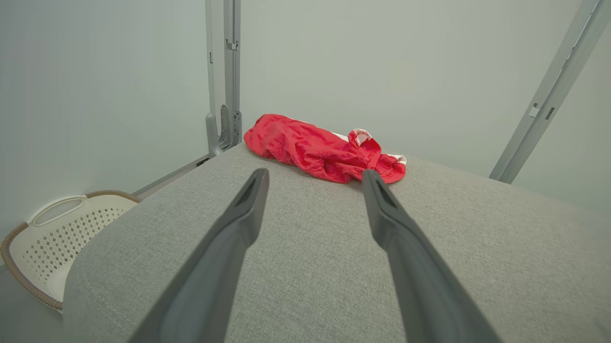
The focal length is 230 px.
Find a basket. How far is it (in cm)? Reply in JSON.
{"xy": [57, 233], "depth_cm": 53.4}
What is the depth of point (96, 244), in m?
0.26
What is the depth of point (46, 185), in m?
0.49
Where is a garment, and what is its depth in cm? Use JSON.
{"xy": [320, 150], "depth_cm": 37.4}
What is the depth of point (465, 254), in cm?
26.8
